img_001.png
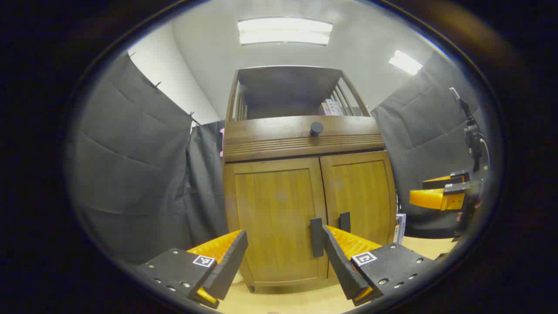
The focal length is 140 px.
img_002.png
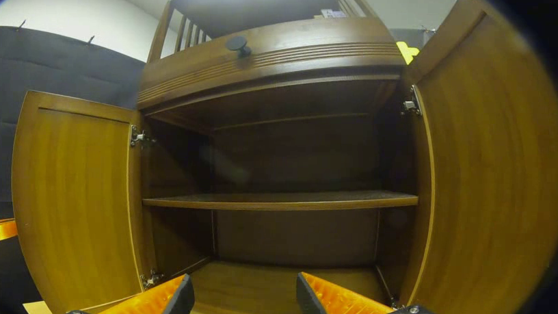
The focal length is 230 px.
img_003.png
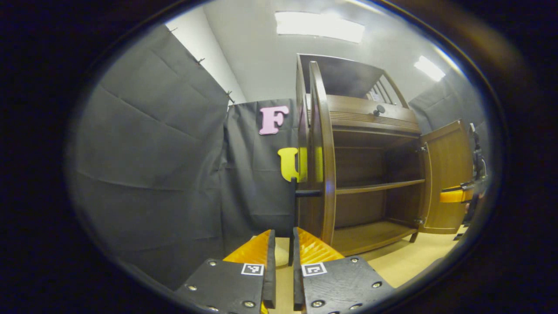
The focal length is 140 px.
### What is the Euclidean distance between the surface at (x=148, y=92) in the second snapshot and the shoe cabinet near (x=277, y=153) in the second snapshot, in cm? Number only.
41

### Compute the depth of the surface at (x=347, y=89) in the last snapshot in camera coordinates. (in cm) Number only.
26

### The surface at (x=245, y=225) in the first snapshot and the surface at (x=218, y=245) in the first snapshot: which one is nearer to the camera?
surface at (x=218, y=245) in the first snapshot

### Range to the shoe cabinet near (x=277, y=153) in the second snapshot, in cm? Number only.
67

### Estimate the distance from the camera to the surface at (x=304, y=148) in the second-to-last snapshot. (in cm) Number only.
65

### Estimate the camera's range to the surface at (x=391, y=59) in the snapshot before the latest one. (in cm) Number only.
31

